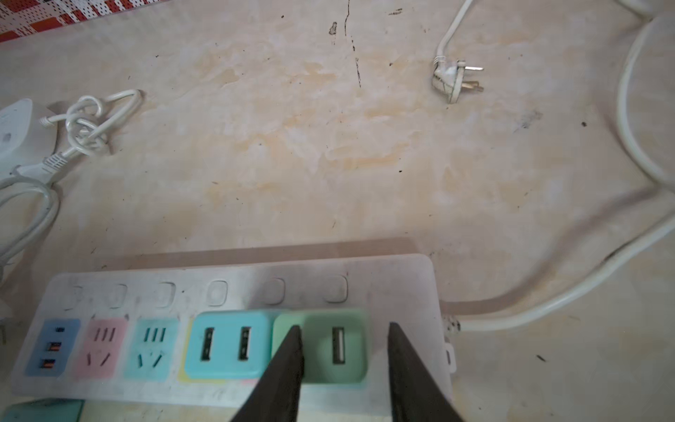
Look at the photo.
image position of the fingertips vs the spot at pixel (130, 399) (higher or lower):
higher
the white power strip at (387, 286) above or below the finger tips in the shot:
above
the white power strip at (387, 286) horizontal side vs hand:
right
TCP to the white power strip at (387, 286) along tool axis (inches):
1.8
